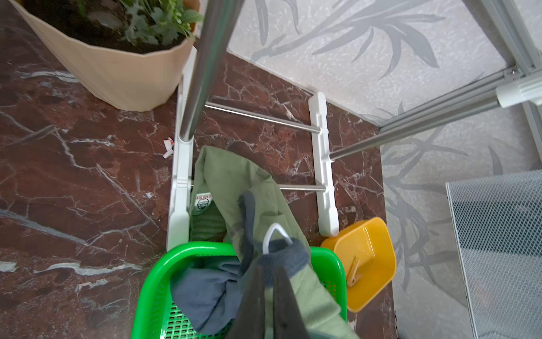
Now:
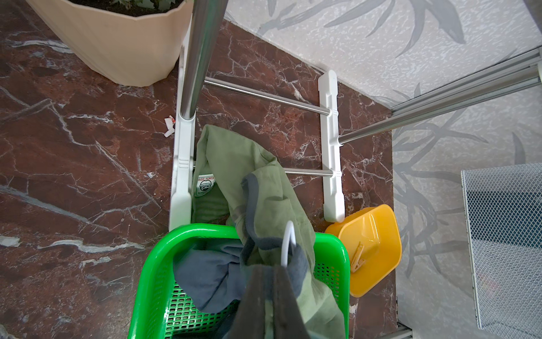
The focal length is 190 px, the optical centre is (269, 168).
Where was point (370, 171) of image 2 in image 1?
[362, 185]
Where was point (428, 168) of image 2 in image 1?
[416, 181]
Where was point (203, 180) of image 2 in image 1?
[201, 199]
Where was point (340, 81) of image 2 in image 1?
[328, 102]
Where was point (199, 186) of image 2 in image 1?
[197, 204]
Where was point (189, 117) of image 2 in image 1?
[188, 139]
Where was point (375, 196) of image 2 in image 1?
[368, 209]
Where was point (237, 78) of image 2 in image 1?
[233, 102]
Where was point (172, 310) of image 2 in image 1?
[169, 333]
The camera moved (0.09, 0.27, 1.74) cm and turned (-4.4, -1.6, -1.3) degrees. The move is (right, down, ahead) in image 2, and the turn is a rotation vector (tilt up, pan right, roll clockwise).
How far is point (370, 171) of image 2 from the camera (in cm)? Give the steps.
Same point in image 1: (362, 185)
Lens distortion: small
Corrected for the turn = (362, 185) rotated by (4.4, 1.6, 1.3) degrees = (368, 173)
Parallax in x = 368 − 370 = -2 px, too small to triangulate
Estimated depth ≈ 62.9 cm
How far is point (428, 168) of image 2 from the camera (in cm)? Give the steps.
Same point in image 1: (416, 181)
Lens distortion: small
Corrected for the turn = (416, 181) rotated by (4.4, 1.6, 1.3) degrees = (424, 170)
Parallax in x = 424 − 428 = -4 px, too small to triangulate
Estimated depth ≈ 65.7 cm
